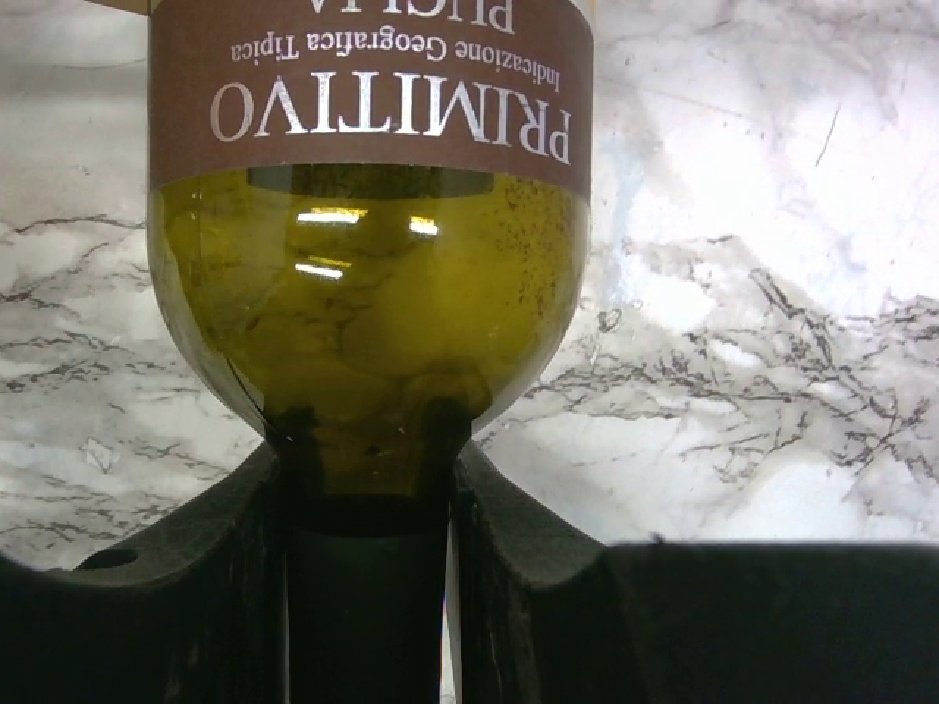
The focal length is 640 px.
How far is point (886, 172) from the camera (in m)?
0.207
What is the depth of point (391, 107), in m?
0.081
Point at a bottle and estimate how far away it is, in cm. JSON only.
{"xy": [371, 123], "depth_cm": 8.1}
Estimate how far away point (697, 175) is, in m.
0.202
